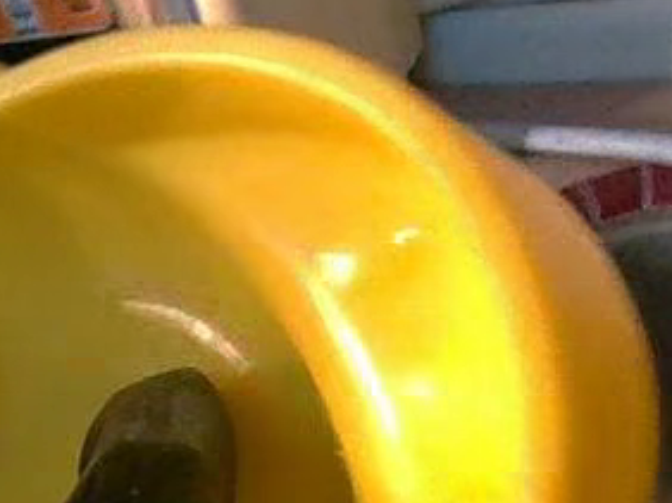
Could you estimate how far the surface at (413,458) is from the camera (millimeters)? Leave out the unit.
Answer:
65
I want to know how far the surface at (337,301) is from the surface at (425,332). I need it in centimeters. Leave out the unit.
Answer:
0.9
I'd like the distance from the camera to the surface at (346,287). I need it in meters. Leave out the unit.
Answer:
0.071
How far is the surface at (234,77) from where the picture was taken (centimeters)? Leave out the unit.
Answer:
6.3
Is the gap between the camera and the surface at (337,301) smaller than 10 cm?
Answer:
yes
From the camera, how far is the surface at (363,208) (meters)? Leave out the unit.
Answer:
0.067
